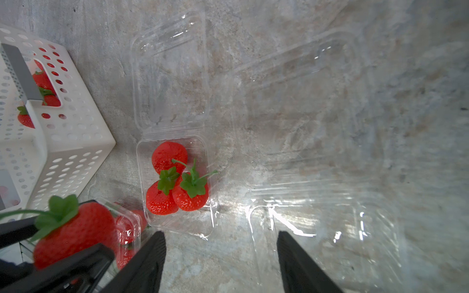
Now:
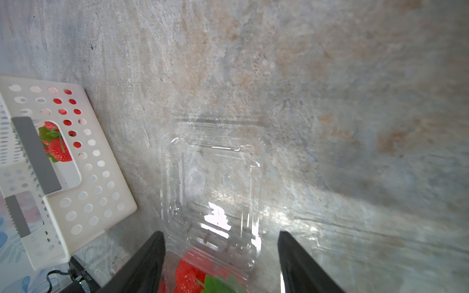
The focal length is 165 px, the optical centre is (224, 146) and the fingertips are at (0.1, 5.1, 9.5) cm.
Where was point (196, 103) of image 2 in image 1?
[157, 17]
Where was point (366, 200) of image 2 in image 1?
[274, 31]
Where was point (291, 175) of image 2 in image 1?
[227, 39]
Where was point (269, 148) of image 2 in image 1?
[210, 26]
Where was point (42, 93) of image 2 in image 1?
[29, 40]
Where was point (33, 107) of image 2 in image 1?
[20, 46]
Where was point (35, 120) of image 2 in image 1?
[22, 53]
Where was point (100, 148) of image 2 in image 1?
[80, 91]
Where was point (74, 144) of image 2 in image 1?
[56, 81]
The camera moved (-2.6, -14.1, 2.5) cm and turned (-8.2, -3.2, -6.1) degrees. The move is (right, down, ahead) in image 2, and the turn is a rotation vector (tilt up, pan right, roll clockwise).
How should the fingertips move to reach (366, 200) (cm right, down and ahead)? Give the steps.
In image 1: (274, 31)
Lens distortion: small
Corrected for the turn = (274, 31) rotated by (8.2, 3.2, 6.1) degrees = (306, -4)
Shift in y = -4 - 200 = -204 px
Pixels from centre = -4 - 146 = -150 px
Depth = (focal length * move down - pixels from centre * move ahead) / shift = (165 * (-14.1) - (-150) * 2.5) / (-204) = (-2326.5 - (-375)) / (-204) = -1951.5 / (-204) = 9.6 cm
Right of the camera: about 8.4 cm
Down from the camera: about 3.0 cm
Offset = (right, down, depth) - fingertips = (8.4, 3.0, 9.6) - (0.1, 5.1, 9.5) = (8.3, -2.1, 0.1) cm
Is that point where the fingertips would close? no
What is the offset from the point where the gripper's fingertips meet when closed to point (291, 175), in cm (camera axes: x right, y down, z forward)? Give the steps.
In image 1: (227, 39)
Lens distortion: small
Corrected for the turn = (227, 39) rotated by (8.2, 3.2, 6.1) degrees = (251, 3)
Shift in y = 3 - 175 = -172 px
Pixels from centre = 3 - 146 = -143 px
Depth = (focal length * move down - pixels from centre * move ahead) / shift = (165 * (-14.1) - (-143) * 2.5) / (-172) = (-2326.5 - (-357.5)) / (-172) = -1969 / (-172) = 11.4 cm
Right of the camera = (x - centre x) * depth / focal length = (291 - 224) * 11.4 / 165 = 4.6 cm
Down from the camera = (y - centre y) * depth / focal length = (175 - 146) * 11.4 / 165 = 2.0 cm
Offset = (right, down, depth) - fingertips = (4.6, 2.0, 11.4) - (0.1, 5.1, 9.5) = (4.5, -3.1, 1.9) cm
Is that point where the fingertips would close? no
